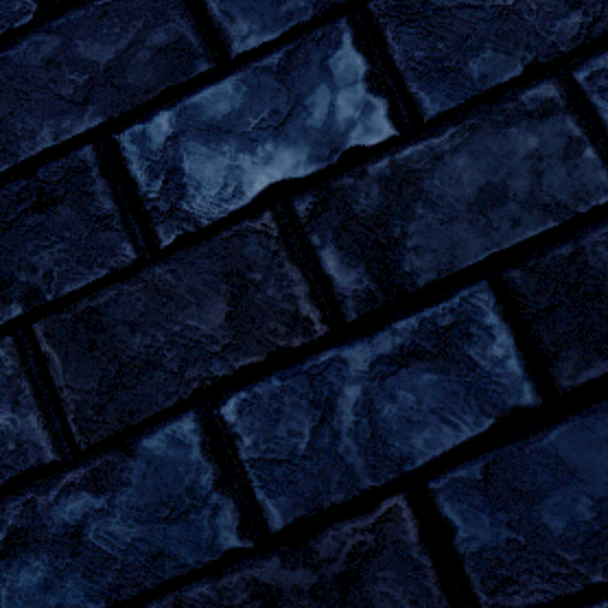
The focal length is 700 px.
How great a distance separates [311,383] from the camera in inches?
33.8

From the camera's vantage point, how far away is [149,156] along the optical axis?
0.91 m

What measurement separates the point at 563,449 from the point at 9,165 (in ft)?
2.58

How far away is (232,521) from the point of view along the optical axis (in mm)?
868

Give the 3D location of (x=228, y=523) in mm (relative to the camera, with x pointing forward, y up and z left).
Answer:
(869, -259, 89)

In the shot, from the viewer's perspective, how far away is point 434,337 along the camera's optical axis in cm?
84

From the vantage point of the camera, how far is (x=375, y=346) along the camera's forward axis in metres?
0.85

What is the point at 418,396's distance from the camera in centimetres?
84

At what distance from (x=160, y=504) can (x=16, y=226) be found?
407 millimetres

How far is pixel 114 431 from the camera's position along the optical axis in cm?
90

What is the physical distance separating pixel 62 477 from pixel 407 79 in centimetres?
66

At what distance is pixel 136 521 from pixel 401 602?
0.33 metres

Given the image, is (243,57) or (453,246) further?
(243,57)

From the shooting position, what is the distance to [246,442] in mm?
869

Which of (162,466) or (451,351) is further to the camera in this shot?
(162,466)

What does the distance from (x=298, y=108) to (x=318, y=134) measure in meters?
0.04

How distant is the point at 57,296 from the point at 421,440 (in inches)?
19.5

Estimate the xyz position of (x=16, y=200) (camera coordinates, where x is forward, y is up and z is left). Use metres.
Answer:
(0.94, 0.14, 0.38)

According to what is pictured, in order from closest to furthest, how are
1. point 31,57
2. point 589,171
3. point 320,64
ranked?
point 589,171
point 320,64
point 31,57

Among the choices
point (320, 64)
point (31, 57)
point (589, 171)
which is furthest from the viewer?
point (31, 57)

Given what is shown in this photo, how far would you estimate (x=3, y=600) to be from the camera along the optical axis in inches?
36.0

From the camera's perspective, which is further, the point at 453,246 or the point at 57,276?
the point at 57,276

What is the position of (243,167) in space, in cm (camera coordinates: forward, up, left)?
(88, 18, 8)
